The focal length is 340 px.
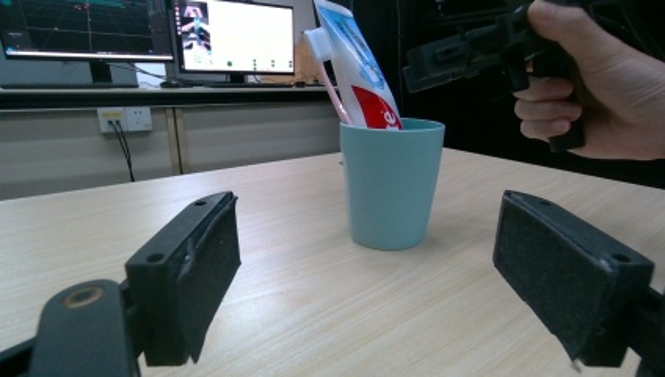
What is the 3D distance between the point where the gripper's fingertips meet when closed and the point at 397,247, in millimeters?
180

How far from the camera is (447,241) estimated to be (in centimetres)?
30.2

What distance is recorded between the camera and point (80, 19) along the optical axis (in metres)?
1.355

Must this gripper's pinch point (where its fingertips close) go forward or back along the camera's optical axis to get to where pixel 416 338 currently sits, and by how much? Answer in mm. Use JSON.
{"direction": "forward", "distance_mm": 75}

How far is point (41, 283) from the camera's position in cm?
23.5

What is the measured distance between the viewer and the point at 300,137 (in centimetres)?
170.6

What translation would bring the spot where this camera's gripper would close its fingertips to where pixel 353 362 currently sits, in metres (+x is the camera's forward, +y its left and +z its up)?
(0.059, -0.001, -0.081)

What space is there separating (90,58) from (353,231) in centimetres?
162.4

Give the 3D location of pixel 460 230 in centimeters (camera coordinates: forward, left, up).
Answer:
(32.4, -12.2, -3.9)

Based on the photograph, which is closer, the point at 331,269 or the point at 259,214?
the point at 331,269

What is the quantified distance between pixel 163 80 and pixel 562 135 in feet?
5.436

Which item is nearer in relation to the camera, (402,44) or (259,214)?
(259,214)

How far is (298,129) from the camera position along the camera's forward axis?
1.684m

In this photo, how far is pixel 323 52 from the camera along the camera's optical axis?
27.9 cm

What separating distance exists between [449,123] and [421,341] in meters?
1.217

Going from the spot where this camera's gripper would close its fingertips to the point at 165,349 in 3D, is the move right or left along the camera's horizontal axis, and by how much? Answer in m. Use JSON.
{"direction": "left", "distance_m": 0.044}

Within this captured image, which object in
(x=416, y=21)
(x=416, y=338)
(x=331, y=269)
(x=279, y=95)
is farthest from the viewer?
(x=416, y=21)

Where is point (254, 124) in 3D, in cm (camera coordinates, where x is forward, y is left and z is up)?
(154.3, 35.2, 29.0)

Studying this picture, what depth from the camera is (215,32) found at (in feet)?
5.247

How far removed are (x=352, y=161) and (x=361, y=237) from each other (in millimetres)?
68

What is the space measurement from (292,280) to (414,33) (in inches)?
57.55

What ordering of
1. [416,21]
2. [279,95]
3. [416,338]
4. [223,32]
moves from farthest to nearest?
[223,32]
[416,21]
[279,95]
[416,338]

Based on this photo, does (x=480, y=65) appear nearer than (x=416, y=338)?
No

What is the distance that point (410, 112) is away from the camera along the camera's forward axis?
1494 mm

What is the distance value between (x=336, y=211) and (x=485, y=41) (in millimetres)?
209

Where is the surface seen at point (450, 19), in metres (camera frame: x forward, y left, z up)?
(1.326, -0.464, 0.663)

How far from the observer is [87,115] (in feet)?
3.800
